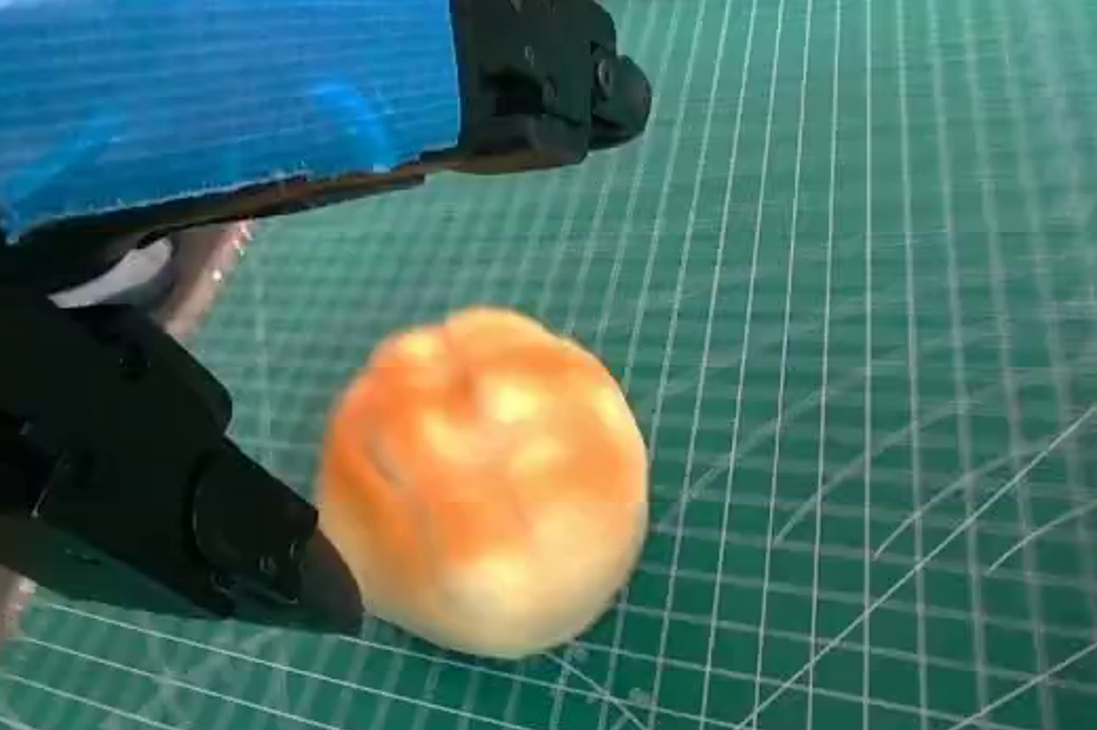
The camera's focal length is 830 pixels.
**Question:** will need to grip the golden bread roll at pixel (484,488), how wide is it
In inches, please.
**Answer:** 2.8 inches

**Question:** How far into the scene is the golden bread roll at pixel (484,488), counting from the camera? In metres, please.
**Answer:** 0.160 metres

